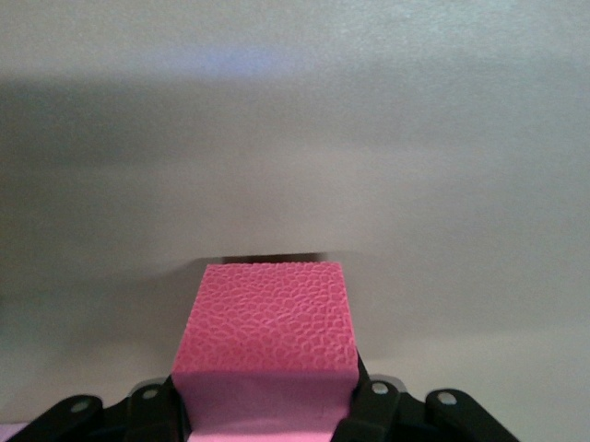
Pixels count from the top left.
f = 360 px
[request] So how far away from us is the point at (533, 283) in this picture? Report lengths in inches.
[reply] About 7.7 in from the camera.
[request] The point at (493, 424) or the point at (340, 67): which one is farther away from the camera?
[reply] The point at (340, 67), it's more distant.
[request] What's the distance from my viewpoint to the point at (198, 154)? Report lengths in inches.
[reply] Looks like 6.0 in.
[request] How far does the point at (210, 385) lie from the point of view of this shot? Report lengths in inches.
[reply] Close to 4.5 in.
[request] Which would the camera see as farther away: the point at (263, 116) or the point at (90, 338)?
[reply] Farther: the point at (90, 338)
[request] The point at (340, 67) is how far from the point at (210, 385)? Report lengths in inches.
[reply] About 5.0 in.
